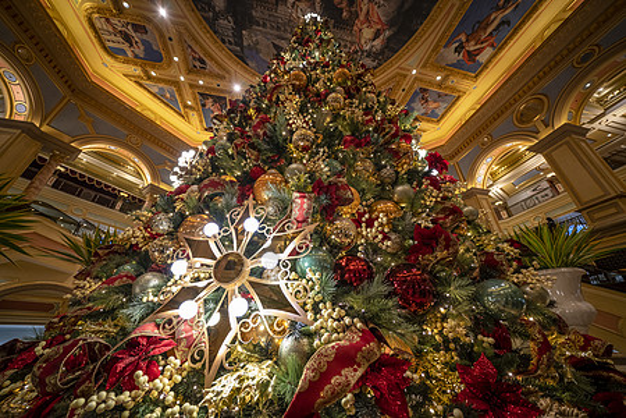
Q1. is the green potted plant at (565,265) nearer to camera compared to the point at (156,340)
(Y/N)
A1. N

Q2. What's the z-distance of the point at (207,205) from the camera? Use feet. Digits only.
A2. 6.4

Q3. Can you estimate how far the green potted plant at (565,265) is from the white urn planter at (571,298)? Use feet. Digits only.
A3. 1.0

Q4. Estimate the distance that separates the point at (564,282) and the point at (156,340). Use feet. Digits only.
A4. 9.3

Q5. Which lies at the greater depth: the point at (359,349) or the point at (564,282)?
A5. point at (564,282)

